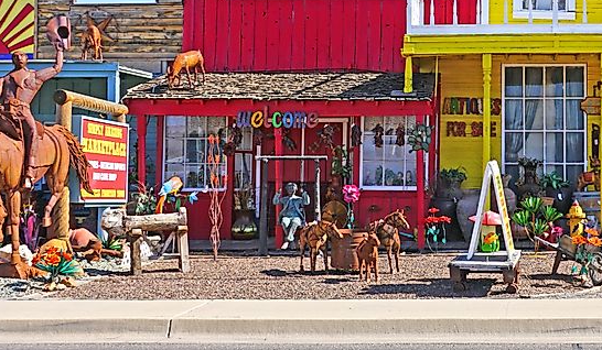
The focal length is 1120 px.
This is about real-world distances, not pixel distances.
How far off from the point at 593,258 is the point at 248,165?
27.8 ft

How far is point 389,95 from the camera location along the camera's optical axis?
16898 millimetres

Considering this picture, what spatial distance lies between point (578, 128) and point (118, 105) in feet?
24.8

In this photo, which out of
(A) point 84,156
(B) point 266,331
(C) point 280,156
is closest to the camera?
(B) point 266,331

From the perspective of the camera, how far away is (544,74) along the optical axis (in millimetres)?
18636

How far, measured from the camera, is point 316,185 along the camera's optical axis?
1742 cm

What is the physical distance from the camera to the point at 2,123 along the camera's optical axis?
42.9 feet

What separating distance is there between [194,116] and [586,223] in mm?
7290

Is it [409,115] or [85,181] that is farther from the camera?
[409,115]

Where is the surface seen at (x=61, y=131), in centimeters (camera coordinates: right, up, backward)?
(-282, 53, -1376)

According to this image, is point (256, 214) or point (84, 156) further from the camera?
point (256, 214)

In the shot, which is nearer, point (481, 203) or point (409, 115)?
point (481, 203)

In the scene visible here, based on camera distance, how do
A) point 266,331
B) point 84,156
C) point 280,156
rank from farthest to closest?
point 280,156
point 84,156
point 266,331

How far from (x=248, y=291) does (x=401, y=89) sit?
6039mm

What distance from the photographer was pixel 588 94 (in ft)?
60.4

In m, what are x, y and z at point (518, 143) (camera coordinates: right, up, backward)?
(3.68, 0.52, -18.67)

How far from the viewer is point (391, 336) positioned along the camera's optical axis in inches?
391

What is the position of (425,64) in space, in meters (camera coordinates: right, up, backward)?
(2.07, 1.85, -18.57)

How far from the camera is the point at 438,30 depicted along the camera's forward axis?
17050 mm

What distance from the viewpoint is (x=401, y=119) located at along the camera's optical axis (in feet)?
60.7

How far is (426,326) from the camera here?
10093 millimetres

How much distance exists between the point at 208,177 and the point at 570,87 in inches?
249

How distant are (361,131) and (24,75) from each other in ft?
22.0
